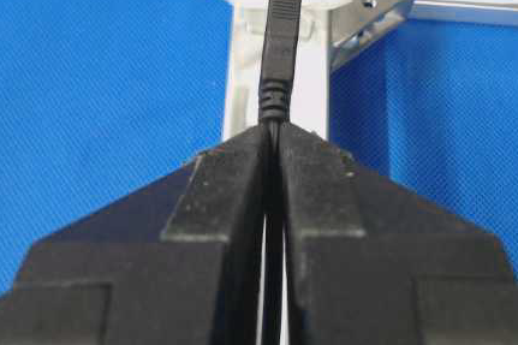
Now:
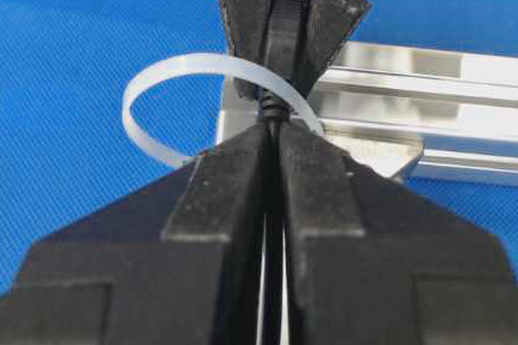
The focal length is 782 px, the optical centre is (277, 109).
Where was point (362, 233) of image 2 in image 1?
on the gripper
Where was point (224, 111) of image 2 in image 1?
out of view
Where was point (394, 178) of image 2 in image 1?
[395, 12]
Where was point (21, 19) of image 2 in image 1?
out of view
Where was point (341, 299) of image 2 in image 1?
on the gripper
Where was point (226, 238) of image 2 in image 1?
on the gripper
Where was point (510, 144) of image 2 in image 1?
out of view
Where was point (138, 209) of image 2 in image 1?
on the gripper
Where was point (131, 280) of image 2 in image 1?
on the gripper
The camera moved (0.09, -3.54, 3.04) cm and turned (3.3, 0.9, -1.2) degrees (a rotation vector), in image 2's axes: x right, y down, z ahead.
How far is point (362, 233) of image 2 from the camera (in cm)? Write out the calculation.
Match in image 1: it moves with the camera, so can't triangulate
Depth ~ 9.4 cm
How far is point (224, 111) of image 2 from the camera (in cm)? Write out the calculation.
Match in image 1: out of view, so can't triangulate
Depth ~ 21.2 cm
